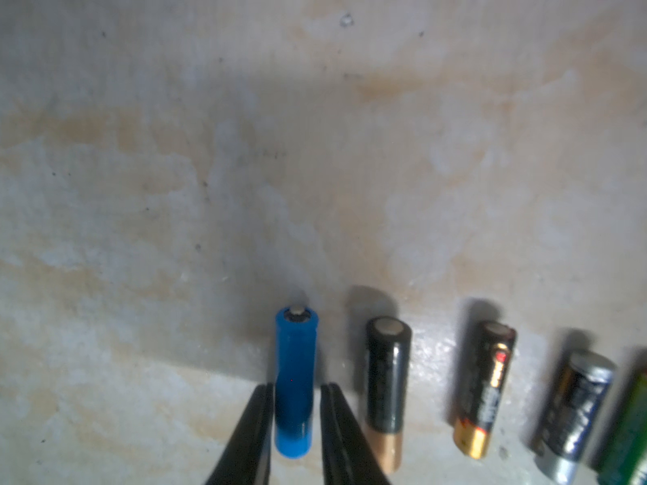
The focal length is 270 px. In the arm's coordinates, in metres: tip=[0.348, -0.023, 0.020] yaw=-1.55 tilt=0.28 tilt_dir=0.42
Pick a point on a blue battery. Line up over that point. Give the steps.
Blue battery: pixel (297, 352)
Spot straight below the gripper: (304, 396)
Error right in the image ≈ -0.002 m
Error up in the image ≈ 0.021 m
Image right, in the arm's axes = (cos(yaw), sin(yaw)) = (cos(-1.55), sin(-1.55)) = (0.021, -1.000)
Image up, in the arm's axes = (-sin(yaw), cos(yaw)) = (1.000, 0.021)
Move = error right * image right + error up * image up = -0.002 * (0.021, -1.000) + 0.021 * (1.000, 0.021) = (0.021, 0.002) m
Target = tip + move = (0.348, -0.023) + (0.021, 0.002) = (0.369, -0.021) m
Distance to move = sqrt(0.021^2 + 0.002^2) = 0.021 m
Lined up before the move (within 0.02 m)? 0.021 >= 0.02, so no
